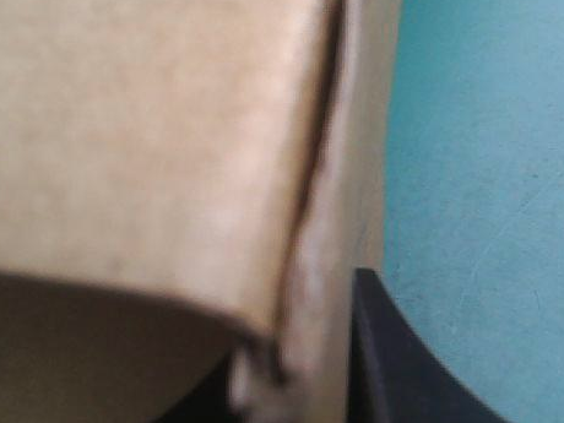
Operator: From the camera, how far is the surface at [522, 125] in centimeters?
Robot: 27.0 cm
Operator: Of the surface at [491, 72] and the surface at [510, 304], which is a longer way from the camera?
Robot: the surface at [491, 72]
Operator: Which has the larger distance to the camera, the surface at [440, 229] or the surface at [421, 416]?
Robot: the surface at [440, 229]
Operator: Which has the larger depth value, the surface at [548, 406] or the surface at [427, 118]?
Robot: the surface at [427, 118]
Operator: The surface at [548, 406] is how far from the surface at [440, 229] in centimeters?
Robot: 7.6 cm
Operator: What's the straight distance from the surface at [510, 304] over to the surface at [522, 125] in centimeters?
Robot: 8.6 cm
